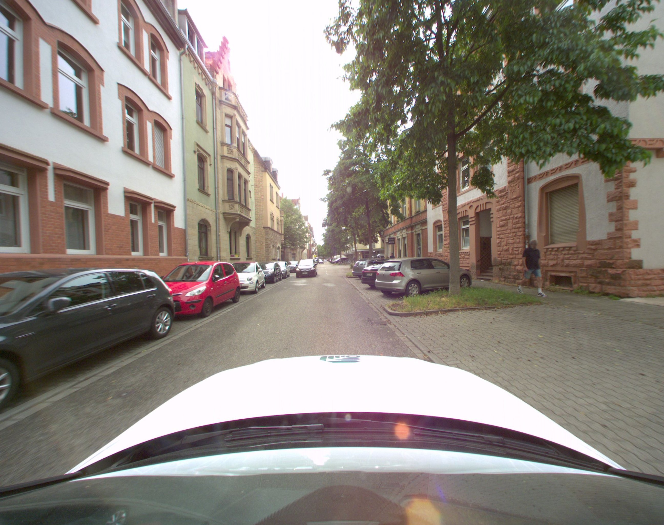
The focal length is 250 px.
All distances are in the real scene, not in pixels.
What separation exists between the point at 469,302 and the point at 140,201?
11.6 m

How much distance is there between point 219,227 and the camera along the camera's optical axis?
15.5m

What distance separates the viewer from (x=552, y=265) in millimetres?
8941

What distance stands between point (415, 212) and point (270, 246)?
17.2 meters

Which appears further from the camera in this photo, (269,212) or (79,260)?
(269,212)

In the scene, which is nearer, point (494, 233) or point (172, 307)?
point (172, 307)

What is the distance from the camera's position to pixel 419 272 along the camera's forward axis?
9111 millimetres

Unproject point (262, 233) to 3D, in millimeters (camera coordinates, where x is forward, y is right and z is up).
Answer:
(29462, -8816, 3225)

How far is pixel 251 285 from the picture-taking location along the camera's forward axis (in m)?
11.3

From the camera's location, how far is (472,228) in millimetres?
13601

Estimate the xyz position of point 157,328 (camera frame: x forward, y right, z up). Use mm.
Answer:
(4941, -3555, -1317)

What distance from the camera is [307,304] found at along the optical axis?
341 inches

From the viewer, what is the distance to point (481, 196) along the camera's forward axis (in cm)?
1265

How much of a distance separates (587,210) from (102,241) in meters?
15.0

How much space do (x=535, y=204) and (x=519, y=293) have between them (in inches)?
169

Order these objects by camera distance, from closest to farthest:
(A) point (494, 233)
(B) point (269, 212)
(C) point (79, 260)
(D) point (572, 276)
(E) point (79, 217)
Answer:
(C) point (79, 260), (E) point (79, 217), (D) point (572, 276), (A) point (494, 233), (B) point (269, 212)

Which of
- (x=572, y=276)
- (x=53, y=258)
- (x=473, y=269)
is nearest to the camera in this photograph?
(x=53, y=258)

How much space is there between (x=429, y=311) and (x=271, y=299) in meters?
5.93

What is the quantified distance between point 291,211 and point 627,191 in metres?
47.2

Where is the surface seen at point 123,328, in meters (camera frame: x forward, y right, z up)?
(4.12, -3.54, -1.10)

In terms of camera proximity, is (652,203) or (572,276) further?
(572,276)

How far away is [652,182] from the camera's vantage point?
6960 millimetres

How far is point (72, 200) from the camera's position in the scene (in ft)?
22.6
